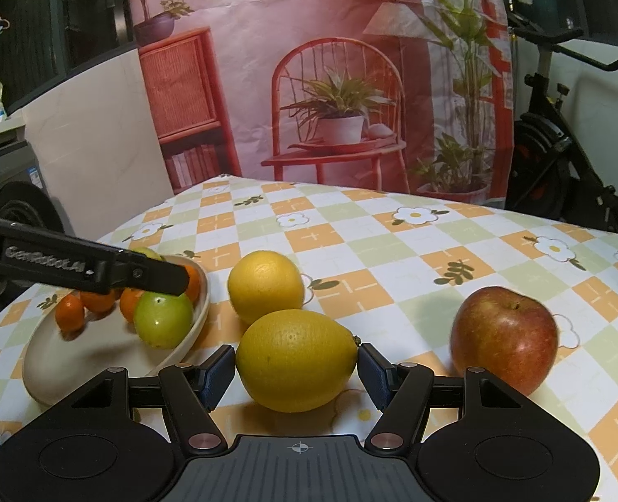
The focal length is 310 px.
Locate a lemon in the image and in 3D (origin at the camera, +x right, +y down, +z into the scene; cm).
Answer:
(296, 359), at (-0.5, 4.3, 11.8)

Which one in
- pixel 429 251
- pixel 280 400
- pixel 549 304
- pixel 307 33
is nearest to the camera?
pixel 280 400

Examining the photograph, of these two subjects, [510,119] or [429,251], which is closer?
[429,251]

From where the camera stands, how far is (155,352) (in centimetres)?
20.7

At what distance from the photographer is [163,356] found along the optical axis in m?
0.204

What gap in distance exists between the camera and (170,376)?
8.1 cm

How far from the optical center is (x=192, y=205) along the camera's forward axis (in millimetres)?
511

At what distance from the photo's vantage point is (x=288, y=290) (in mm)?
204

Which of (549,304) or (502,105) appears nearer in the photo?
(549,304)

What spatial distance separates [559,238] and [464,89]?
831 millimetres

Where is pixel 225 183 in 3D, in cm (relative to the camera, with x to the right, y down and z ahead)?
(-16.9, -14.1, 61.1)

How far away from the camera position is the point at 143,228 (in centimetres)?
45.9

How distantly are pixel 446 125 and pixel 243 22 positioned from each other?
0.717 m

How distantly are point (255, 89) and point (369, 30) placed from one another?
0.386 m

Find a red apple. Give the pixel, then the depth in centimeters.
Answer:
[505,339], 12.1 centimeters

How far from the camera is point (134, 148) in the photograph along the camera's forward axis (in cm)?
101.5

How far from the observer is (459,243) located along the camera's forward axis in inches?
11.86

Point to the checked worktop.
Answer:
(394, 245)

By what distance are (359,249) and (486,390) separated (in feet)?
0.803

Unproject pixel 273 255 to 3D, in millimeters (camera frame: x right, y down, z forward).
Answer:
(-25, 3, 220)
